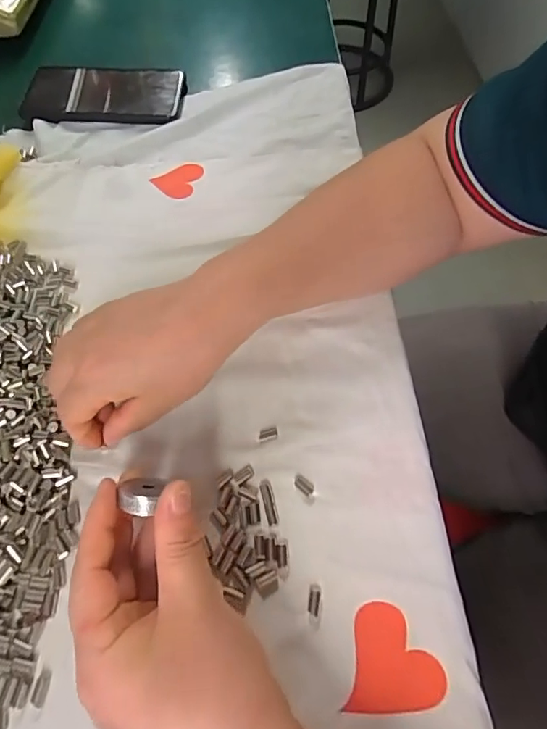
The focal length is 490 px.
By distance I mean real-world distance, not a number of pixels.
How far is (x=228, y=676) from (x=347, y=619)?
8.5 centimetres

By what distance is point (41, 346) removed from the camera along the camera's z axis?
1.074ft

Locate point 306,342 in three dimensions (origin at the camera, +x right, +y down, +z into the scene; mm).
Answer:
(18, -21, 336)

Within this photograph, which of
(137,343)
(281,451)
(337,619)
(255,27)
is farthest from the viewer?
(255,27)

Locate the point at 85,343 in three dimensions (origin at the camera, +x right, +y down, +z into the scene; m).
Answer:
(-0.106, -0.014, 0.257)

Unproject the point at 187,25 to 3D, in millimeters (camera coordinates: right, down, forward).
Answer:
(-109, -426, 526)

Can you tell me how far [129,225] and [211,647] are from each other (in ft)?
0.967

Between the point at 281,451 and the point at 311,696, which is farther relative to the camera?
the point at 281,451

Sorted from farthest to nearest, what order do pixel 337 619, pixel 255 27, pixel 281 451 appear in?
pixel 255 27 > pixel 281 451 > pixel 337 619

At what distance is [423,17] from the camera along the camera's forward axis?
4.741 feet

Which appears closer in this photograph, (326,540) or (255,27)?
(326,540)

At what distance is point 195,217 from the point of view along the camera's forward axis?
0.380 meters

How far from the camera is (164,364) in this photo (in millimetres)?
258

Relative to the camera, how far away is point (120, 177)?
0.397 meters

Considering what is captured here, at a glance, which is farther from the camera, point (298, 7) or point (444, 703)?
point (298, 7)

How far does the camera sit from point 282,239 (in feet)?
0.957

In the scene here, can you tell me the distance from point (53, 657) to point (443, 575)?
0.662ft

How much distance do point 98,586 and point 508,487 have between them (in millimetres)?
399

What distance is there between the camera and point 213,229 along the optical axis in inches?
14.70

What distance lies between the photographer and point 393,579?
28.5cm

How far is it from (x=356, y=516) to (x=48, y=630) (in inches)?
6.78

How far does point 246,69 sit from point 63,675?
1.674 feet

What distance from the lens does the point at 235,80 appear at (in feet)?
1.504
